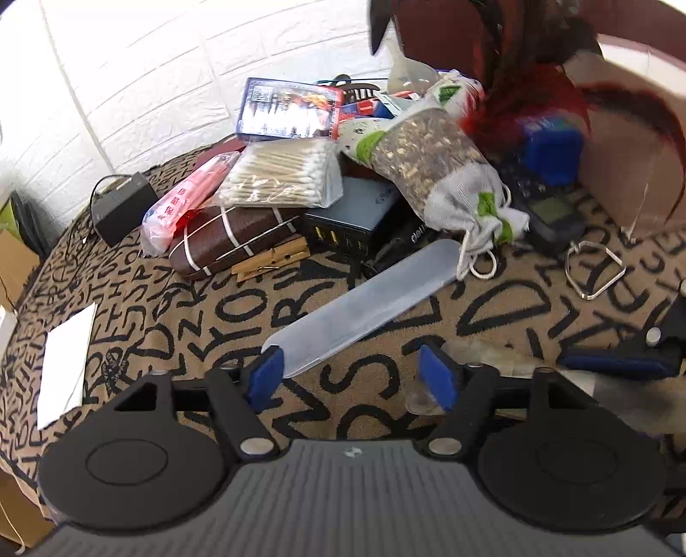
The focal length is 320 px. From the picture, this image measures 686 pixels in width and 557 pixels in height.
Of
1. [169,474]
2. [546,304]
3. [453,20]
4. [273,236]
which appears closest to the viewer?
[169,474]

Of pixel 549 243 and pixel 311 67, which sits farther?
pixel 311 67

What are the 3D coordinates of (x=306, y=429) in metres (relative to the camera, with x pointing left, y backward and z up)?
(0.017, -0.115, -0.057)

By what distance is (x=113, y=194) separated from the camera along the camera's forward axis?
0.286 metres

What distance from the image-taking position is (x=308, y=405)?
0.122 metres

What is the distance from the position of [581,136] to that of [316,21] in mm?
366

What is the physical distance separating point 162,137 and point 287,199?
0.441 m

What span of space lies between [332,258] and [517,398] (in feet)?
0.398

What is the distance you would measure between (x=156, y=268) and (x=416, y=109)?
0.212 metres

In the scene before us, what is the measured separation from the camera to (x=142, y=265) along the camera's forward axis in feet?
0.736

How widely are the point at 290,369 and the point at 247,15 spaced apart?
0.454 metres

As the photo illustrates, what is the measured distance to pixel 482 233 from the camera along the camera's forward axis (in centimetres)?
13.5

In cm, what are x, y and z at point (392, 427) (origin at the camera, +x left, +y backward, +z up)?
(-1.5, -10.9, -5.3)

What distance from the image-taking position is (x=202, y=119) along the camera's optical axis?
425 mm

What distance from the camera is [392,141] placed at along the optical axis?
16.1 cm

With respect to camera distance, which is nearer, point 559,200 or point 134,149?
point 559,200

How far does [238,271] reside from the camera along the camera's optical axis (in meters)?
0.173

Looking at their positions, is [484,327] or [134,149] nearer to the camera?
[484,327]

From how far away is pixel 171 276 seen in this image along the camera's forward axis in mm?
200

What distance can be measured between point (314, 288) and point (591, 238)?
15.3 centimetres

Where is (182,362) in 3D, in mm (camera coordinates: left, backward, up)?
(89, -150, -42)

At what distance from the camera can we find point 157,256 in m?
0.227

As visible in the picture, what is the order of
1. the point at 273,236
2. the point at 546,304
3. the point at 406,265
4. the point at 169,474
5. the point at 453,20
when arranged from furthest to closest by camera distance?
the point at 453,20, the point at 273,236, the point at 406,265, the point at 546,304, the point at 169,474
